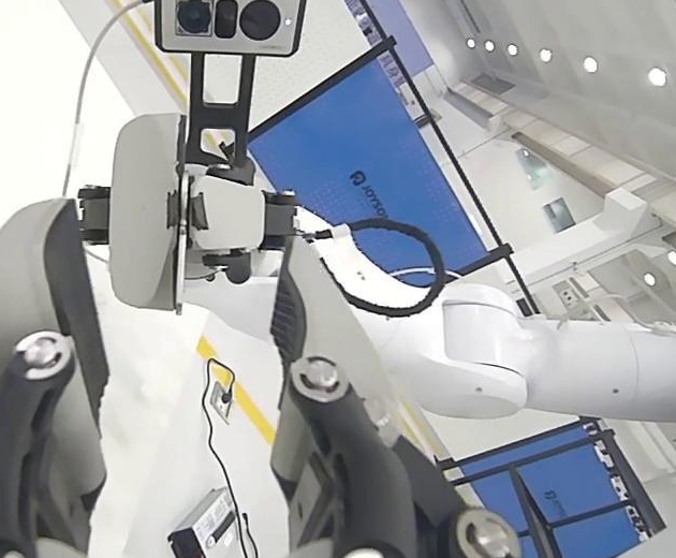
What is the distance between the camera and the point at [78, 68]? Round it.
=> 0.6 m
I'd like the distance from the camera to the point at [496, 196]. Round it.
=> 7.0 m
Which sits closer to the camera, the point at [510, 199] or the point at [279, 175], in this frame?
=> the point at [279, 175]
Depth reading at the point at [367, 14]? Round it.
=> 2.9 m
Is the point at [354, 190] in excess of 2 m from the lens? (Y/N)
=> Y
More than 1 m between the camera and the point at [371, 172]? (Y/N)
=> Y
